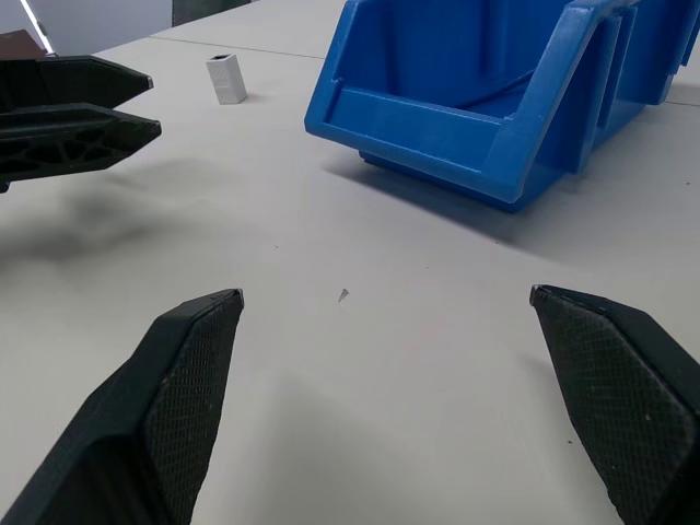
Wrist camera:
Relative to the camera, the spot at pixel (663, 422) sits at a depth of 6 centimetres.
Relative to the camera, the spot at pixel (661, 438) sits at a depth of 6 centimetres.
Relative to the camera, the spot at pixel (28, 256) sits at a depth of 22 centimetres.
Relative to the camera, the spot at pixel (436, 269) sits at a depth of 17 centimetres.
